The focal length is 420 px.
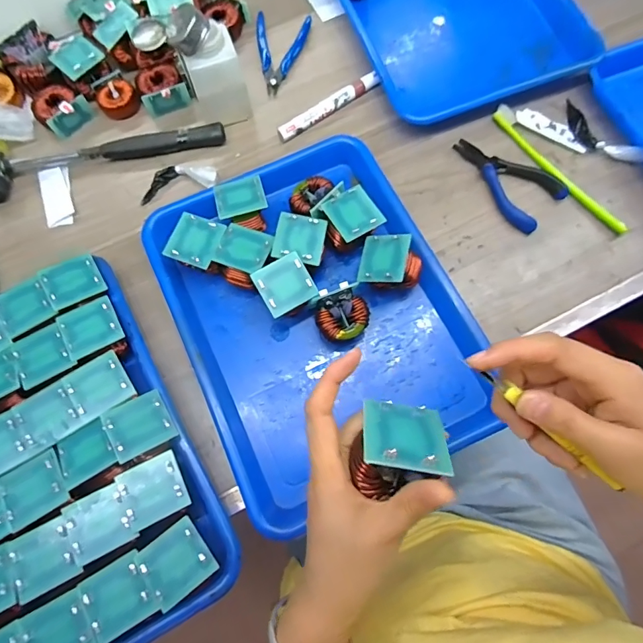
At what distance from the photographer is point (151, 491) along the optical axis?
32.7cm

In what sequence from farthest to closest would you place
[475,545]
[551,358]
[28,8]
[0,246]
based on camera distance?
[28,8], [0,246], [475,545], [551,358]

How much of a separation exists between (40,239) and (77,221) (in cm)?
4.2

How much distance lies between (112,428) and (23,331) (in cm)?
13.4

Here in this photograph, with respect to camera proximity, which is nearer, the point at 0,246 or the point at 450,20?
the point at 0,246

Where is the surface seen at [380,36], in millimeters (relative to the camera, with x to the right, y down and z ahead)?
(75, -362, 534)

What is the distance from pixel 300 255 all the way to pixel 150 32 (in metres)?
0.261

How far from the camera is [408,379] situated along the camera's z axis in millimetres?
387

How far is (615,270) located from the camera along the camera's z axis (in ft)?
1.404

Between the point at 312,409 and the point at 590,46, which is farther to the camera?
the point at 590,46

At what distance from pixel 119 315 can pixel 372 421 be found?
0.273 m

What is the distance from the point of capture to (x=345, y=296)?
1.235 feet

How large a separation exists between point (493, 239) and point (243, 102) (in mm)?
319

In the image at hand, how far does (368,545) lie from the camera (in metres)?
0.212

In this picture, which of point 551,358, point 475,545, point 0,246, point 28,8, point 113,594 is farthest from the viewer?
point 28,8

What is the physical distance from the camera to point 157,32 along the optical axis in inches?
15.91

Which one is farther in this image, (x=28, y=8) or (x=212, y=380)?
(x=28, y=8)

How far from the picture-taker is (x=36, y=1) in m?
0.493

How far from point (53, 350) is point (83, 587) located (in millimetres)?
187

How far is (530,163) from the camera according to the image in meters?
0.467

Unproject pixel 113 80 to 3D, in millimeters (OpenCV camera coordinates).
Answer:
(-244, -283, 493)

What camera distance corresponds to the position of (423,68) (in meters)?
0.510

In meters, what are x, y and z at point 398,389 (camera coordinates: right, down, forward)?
(0.071, 0.063, 0.387)
